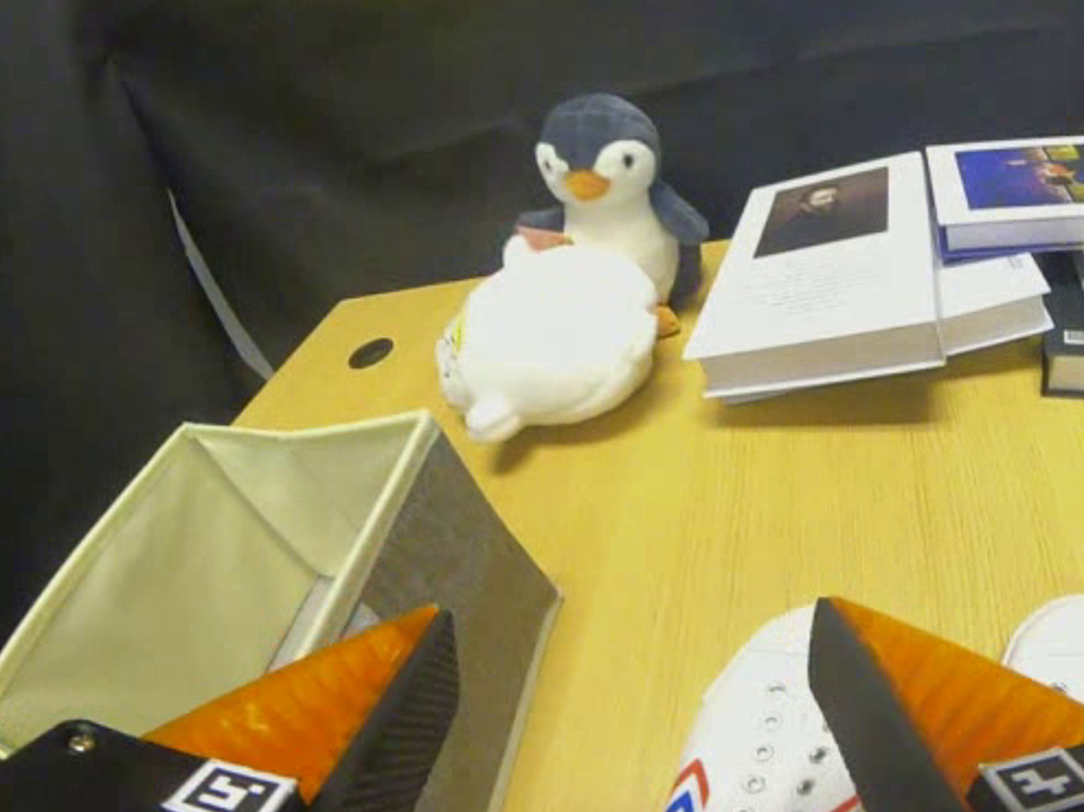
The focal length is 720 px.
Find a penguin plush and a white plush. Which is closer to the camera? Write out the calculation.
Penguin plush: pixel (624, 213), depth: about 59.1 cm
White plush: pixel (547, 345), depth: about 50.5 cm
Comparison: 50.5 < 59.1
Closer: white plush
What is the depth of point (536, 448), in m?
0.531
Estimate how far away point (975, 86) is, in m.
0.677
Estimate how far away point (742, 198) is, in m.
0.822
